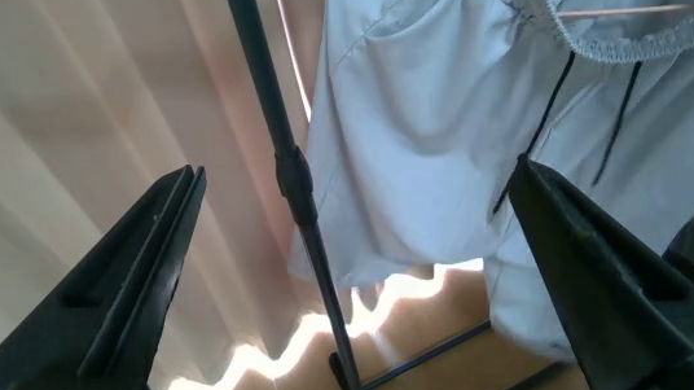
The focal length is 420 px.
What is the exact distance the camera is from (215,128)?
654 millimetres

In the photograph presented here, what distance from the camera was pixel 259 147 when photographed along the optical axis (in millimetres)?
719

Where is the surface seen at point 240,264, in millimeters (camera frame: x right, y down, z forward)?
(-222, 144, 856)

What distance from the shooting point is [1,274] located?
2.057ft

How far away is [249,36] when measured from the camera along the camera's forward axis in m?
0.38

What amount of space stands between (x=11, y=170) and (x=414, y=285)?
951 millimetres

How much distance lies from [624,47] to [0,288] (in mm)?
909

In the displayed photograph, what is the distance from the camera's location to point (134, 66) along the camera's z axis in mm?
549

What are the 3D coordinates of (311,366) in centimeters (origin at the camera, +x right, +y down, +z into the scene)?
(-9.6, 45.0, 109.8)

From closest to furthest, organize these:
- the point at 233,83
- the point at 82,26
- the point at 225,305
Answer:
1. the point at 82,26
2. the point at 233,83
3. the point at 225,305

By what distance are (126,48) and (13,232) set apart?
1.096 ft

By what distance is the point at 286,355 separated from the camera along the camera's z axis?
111.1cm

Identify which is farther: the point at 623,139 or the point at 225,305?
the point at 225,305

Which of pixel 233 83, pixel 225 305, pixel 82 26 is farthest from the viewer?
pixel 225 305

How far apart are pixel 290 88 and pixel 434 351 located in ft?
2.48

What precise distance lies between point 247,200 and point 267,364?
550 mm

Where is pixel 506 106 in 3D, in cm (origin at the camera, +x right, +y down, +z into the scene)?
(19.4, -10.8, 52.4)

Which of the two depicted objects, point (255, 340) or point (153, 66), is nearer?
point (153, 66)

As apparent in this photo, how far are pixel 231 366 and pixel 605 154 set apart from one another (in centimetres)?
94.2

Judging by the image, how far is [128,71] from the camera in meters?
0.55

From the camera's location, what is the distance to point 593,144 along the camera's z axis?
1.702 ft

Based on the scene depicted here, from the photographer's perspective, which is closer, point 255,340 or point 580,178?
point 580,178

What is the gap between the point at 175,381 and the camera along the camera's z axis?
98.8cm
